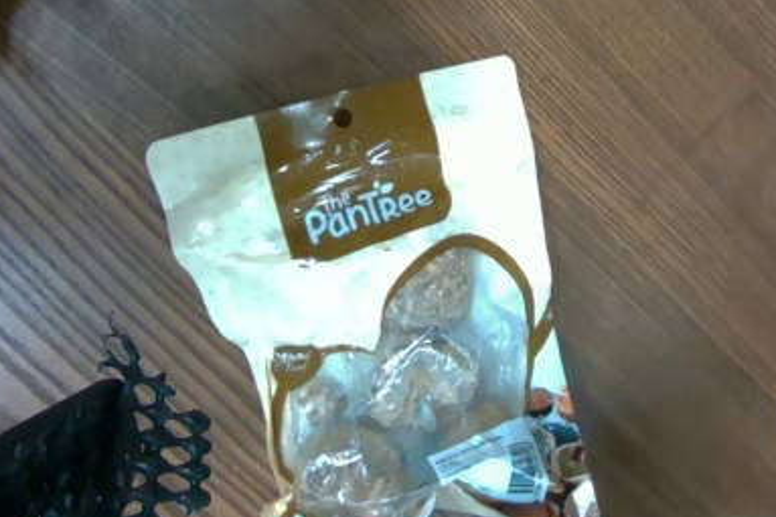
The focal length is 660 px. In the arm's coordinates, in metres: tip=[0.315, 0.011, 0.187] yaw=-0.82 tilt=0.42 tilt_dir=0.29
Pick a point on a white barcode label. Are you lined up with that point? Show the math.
White barcode label: at (493, 463)
Where the gripper would land: (381, 232)
Gap right in the image ≈ 0.045 m
Gap up in the image ≈ -0.095 m
Image right, in the arm's axes = (cos(yaw), sin(yaw)) = (cos(-0.82), sin(-0.82)) = (0.682, -0.731)
Image up, in the arm's axes = (-sin(yaw), cos(yaw)) = (0.731, 0.682)
Move = gap right · image right + gap up · image up = 0.045 · (0.682, -0.731) + (-0.095) · (0.731, 0.682) = (-0.039, -0.098) m
Goal = tip + move = (0.315, 0.011) + (-0.039, -0.098) = (0.276, -0.087) m
Length of the move = √((-0.039)² + (-0.098)²) = 0.105 m
Lined up (within 0.02 m)? 0.105 ≥ 0.02, so no
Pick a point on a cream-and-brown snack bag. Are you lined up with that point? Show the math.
Cream-and-brown snack bag: at (353, 199)
Where the gripper would land: (381, 232)
Gap right in the image ≈ -0.011 m
Gap up in the image ≈ 0.013 m
Image right, in the arm's axes = (cos(yaw), sin(yaw)) = (cos(-0.82), sin(-0.82)) = (0.682, -0.731)
Image up, in the arm's axes = (-sin(yaw), cos(yaw)) = (0.731, 0.682)
Move = gap right · image right + gap up · image up = -0.011 · (0.682, -0.731) + 0.013 · (0.731, 0.682) = (0.002, 0.017) m
Goal = tip + move = (0.315, 0.011) + (0.002, 0.017) = (0.317, 0.028) m
Length of the move = √(0.002² + 0.017²) = 0.017 m
Lined up (within 0.02 m)? 0.017 < 0.02, so yes
